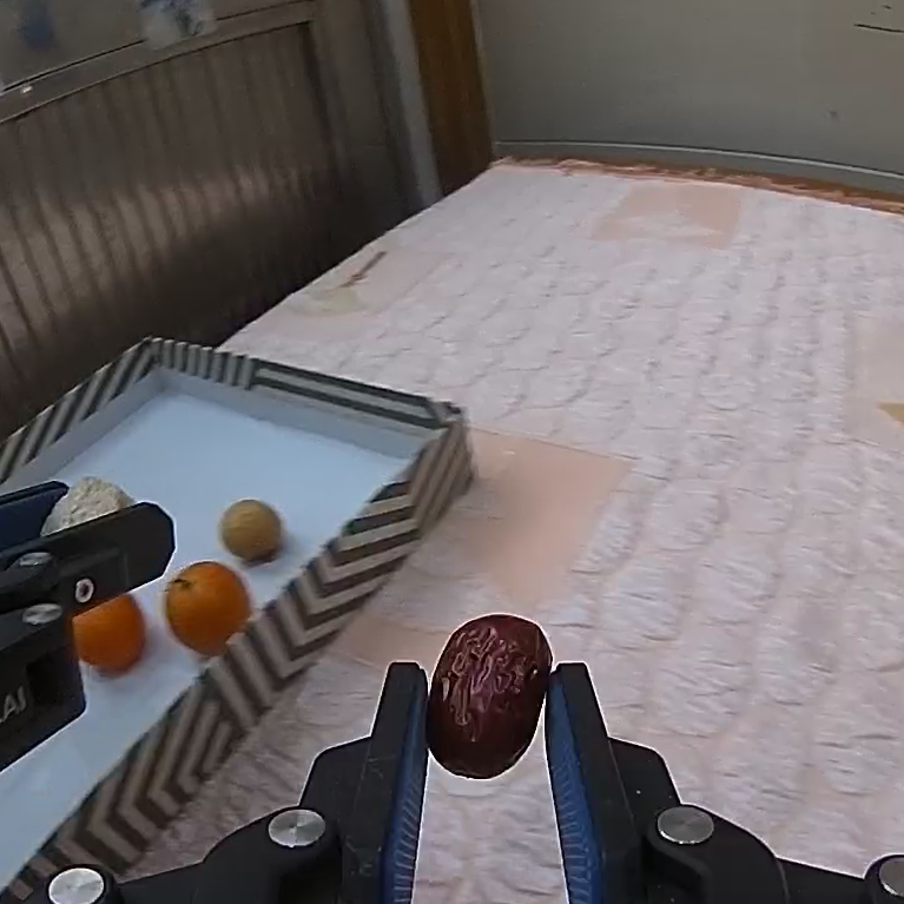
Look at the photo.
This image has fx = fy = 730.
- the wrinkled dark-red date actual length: 0.027 metres
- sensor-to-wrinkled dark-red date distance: 0.109 metres
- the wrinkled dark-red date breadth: 0.018 metres
